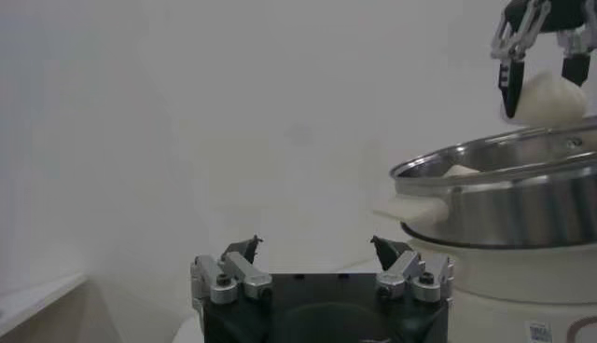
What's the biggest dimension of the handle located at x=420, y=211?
Around 3.2 inches long.
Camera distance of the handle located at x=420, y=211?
Estimated at 12.1 inches.
